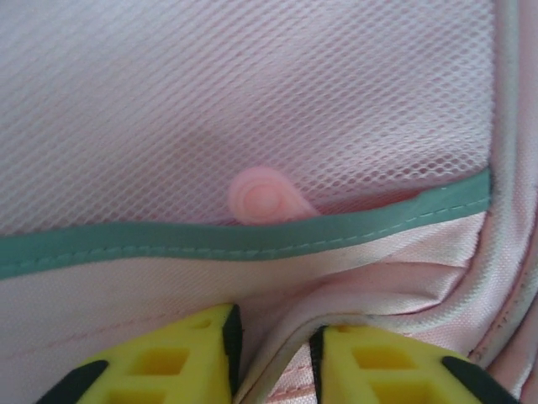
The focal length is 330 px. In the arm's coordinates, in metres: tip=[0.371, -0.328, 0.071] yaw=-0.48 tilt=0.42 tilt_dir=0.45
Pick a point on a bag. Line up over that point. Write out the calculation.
Bag: pixel (395, 108)
Spot straight below the gripper: (274, 324)
Offset right in the picture: about 0.023 m
Offset up in the picture: about 0.056 m
Picture right, in the arm's axes = (cos(yaw), sin(yaw)) = (cos(-0.48), sin(-0.48)) = (0.887, -0.462)
Picture up, in the arm's axes = (-sin(yaw), cos(yaw)) = (0.462, 0.887)
Move = offset right * picture right + offset up * picture up = 0.023 * (0.887, -0.462) + 0.056 * (0.462, 0.887) = (0.046, 0.039) m
Target = tip + move = (0.371, -0.328) + (0.046, 0.039) = (0.417, -0.289) m
Distance to move = sqrt(0.046^2 + 0.039^2) = 0.060 m
Already lined up (within 0.02 m)? 0.060 >= 0.02, so no
